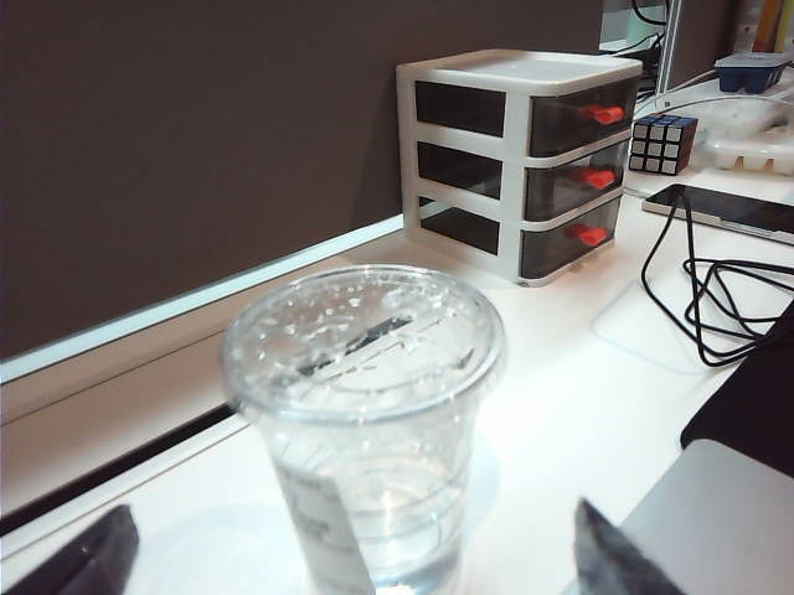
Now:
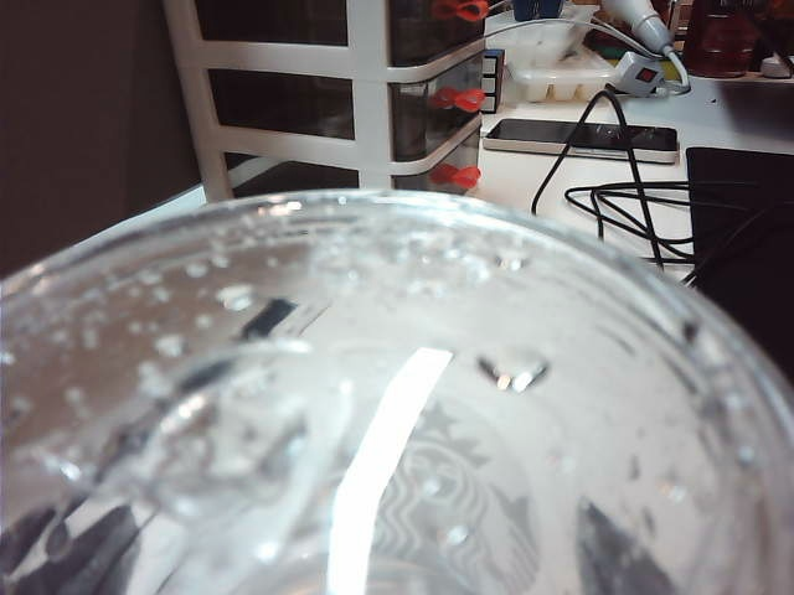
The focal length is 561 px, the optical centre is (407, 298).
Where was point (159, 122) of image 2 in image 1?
[381, 171]
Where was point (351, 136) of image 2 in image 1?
[498, 198]
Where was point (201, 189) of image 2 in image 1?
[401, 217]
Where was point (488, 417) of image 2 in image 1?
[521, 404]
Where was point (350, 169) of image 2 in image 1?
[494, 220]
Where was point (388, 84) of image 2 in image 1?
[525, 168]
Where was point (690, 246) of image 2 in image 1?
[766, 325]
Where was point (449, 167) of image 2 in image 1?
[581, 227]
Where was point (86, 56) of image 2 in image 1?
[343, 130]
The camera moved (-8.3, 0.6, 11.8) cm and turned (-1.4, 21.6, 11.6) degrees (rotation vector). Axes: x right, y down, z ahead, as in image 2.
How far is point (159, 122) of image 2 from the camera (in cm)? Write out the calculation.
Match in image 1: (381, 171)
Lens distortion: small
With the camera's turn undone = (381, 171) rotated by (1.4, -21.6, -11.6) degrees = (124, 174)
Parallax in y = 174 - 122 = 52 px
Pixels from centre = 174 - 298 = -124 px
Depth = (focal length * move down - pixels from centre * move ahead) / parallax = (561 * 0.6 - (-124) * 11.8) / 52 = (336.6 - (-1463.2)) / 52 = 1799.8 / 52 = 34.6 cm
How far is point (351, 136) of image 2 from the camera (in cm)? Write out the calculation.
Match in image 1: (498, 198)
Lens distortion: small
With the camera's turn undone = (498, 198) rotated by (1.4, -21.6, -11.6) degrees = (261, 187)
Parallax in x = 261 - 351 = -90 px
Pixels from centre = 261 - 407 = -146 px
Depth = (focal length * move right - pixels from centre * move ahead) / parallax = (561 * (-8.3) - (-146) * 11.8) / (-90) = (-4656.3 - (-1722.8)) / (-90) = -2933.5 / (-90) = 32.6 cm
